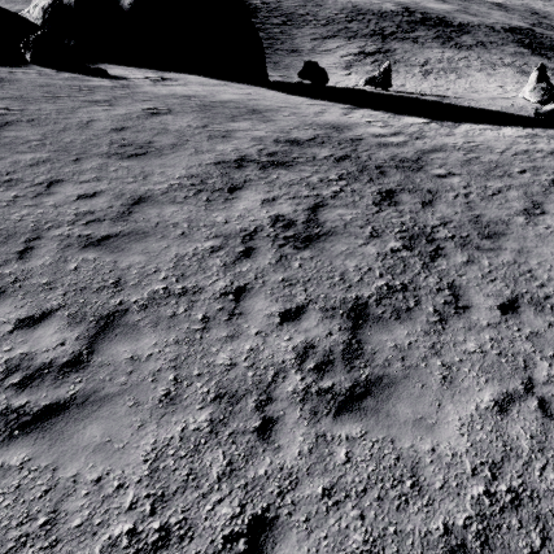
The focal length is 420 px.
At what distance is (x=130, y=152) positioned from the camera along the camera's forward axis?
471 inches

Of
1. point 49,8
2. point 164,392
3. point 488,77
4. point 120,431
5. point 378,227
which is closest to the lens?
point 120,431

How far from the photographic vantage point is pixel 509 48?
6322 cm

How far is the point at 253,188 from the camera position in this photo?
1087 cm

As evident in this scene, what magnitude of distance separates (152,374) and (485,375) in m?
5.07

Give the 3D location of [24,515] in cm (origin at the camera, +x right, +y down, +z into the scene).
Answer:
(-269, 255, 429)

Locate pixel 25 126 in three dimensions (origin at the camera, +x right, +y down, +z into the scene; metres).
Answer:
(-7.09, -4.17, 12.70)

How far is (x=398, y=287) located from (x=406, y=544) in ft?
15.4

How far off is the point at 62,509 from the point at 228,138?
11339 mm

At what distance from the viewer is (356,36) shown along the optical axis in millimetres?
59314

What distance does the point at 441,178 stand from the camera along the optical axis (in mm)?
12318

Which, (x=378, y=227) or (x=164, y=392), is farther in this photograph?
(x=378, y=227)

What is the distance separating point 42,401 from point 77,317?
5.36ft

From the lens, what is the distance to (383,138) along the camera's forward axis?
49.2 ft

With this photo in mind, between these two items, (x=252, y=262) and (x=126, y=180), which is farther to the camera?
(x=126, y=180)

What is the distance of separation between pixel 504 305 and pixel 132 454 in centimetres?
683

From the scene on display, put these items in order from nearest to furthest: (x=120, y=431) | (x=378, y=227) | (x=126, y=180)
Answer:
1. (x=120, y=431)
2. (x=378, y=227)
3. (x=126, y=180)

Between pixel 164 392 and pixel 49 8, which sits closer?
pixel 164 392

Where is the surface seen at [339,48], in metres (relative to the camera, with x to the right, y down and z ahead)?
(7.99, -28.27, 55.40)

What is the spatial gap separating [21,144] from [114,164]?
2.65m

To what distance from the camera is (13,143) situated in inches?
463

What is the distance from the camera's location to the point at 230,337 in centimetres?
660

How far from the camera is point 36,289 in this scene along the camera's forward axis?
7241mm
